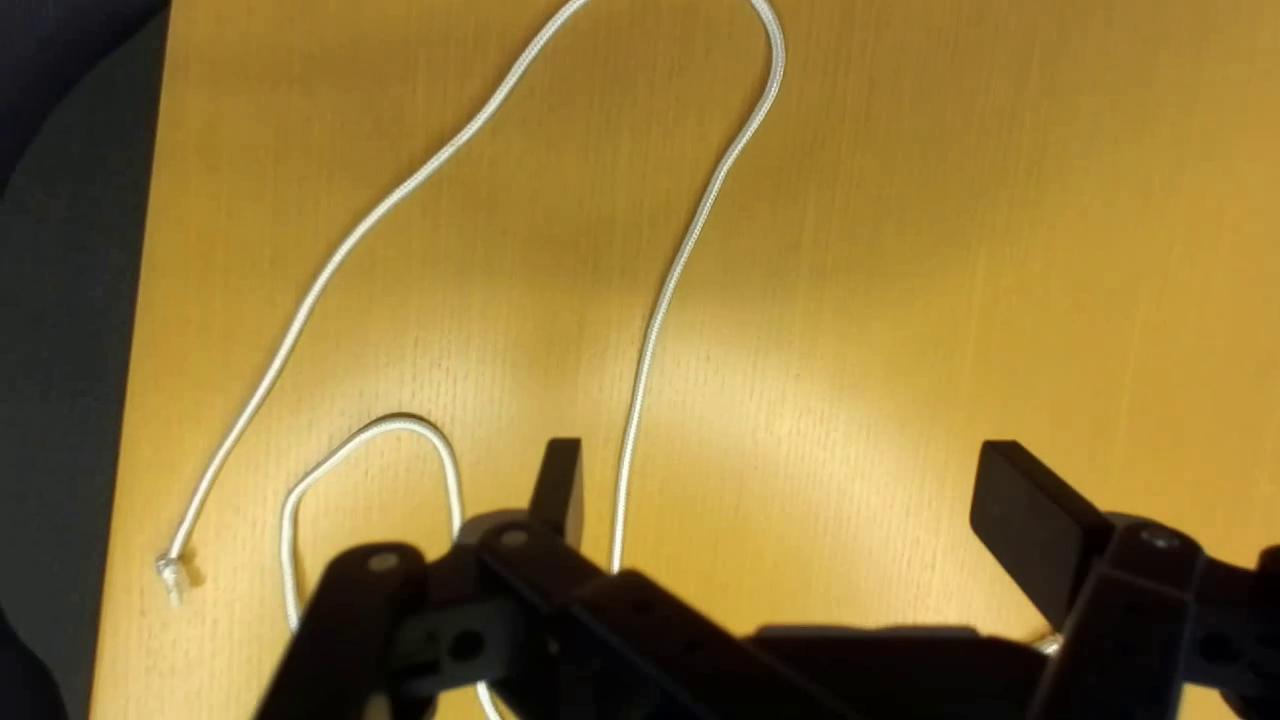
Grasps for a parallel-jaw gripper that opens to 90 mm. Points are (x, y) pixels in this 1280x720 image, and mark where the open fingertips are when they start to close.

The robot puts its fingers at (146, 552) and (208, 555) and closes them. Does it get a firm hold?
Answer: Yes

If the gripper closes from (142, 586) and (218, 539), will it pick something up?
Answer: Yes

